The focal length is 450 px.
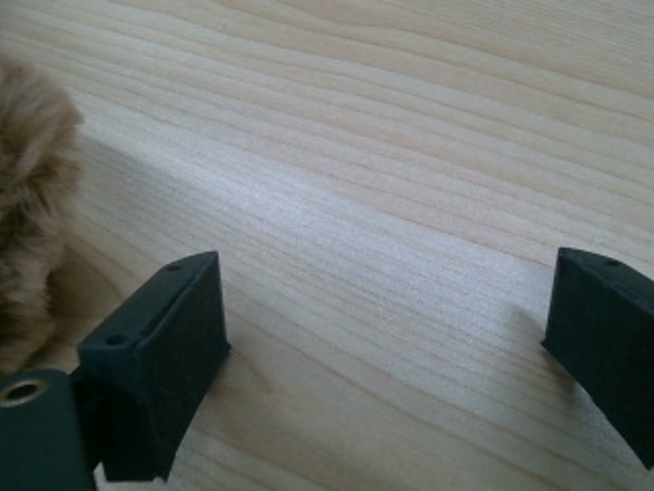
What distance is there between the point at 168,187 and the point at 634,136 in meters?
0.140

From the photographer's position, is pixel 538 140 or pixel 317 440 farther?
pixel 538 140

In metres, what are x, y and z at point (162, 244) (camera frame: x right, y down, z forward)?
(-0.043, 0.000, 0.119)

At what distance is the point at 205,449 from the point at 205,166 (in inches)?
2.98

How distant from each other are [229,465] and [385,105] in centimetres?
10.9

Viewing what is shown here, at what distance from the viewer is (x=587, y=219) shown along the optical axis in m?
0.117

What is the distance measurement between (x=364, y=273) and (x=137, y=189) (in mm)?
69

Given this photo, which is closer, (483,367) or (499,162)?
(483,367)

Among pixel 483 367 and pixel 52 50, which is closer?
pixel 483 367

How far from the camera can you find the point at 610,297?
0.070 m

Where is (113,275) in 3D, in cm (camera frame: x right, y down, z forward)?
(-5.4, 0.7, 11.5)

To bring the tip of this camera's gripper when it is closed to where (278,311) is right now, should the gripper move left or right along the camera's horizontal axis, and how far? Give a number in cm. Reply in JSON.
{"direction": "left", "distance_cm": 2.6}

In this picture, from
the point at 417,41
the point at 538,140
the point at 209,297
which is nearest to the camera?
the point at 209,297

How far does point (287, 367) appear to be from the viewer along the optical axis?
0.334 feet

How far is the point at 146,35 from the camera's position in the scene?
0.162 meters

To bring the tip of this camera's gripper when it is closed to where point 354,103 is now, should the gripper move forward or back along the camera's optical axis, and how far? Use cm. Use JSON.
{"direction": "forward", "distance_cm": 3.0}

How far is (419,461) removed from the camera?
91 mm

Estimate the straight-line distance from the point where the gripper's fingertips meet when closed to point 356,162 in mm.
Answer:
36

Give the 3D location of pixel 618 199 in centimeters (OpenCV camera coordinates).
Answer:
(8.2, -1.3, 12.0)

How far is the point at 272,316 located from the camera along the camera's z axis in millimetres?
108

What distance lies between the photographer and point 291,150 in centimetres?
13.3

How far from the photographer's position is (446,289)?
4.30 inches

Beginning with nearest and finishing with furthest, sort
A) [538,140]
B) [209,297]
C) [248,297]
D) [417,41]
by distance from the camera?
1. [209,297]
2. [248,297]
3. [538,140]
4. [417,41]

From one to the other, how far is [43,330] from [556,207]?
5.08 inches

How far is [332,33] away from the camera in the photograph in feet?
0.520

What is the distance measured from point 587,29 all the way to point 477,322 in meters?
0.124

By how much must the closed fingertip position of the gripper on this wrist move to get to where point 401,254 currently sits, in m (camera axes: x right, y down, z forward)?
(0.004, -0.004, 0.003)
